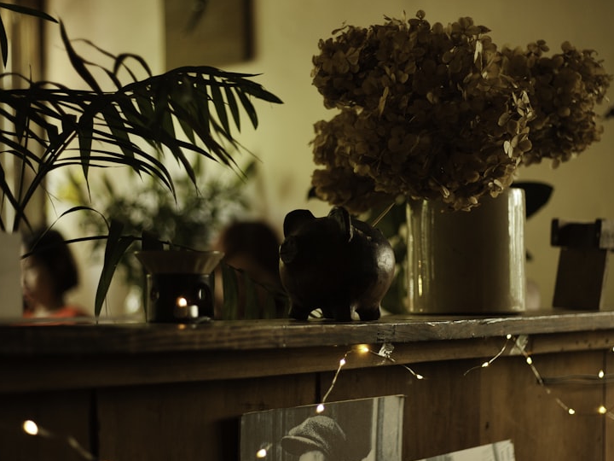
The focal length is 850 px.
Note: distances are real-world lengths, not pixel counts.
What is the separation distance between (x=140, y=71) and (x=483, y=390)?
150 inches

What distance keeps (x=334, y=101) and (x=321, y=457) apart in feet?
1.57

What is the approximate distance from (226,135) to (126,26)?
3793mm

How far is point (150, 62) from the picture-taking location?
178 inches

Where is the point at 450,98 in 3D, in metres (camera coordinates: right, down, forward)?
(0.19, -0.17, 1.11)

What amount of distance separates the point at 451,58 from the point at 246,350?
18.5 inches

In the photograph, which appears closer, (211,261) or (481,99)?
(211,261)

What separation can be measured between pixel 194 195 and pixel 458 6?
160 centimetres

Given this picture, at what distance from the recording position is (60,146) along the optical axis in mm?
1068

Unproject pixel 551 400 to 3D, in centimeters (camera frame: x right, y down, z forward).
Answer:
(37, 26, 126)

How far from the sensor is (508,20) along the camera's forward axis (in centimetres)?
276

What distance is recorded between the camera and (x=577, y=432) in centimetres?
129

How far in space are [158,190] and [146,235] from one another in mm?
3306

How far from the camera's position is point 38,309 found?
3.92 m

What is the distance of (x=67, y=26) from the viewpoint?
5361 mm

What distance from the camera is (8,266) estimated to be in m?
0.74

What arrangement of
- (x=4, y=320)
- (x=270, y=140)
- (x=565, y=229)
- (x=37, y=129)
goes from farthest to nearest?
(x=37, y=129) → (x=270, y=140) → (x=565, y=229) → (x=4, y=320)

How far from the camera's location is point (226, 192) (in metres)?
3.99

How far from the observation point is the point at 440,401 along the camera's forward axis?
1.12 m

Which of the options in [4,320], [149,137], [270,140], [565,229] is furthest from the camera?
[270,140]

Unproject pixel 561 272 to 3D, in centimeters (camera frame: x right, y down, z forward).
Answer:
(43, 7, 144)

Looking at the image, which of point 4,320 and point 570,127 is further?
point 570,127

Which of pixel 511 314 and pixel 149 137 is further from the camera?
pixel 511 314
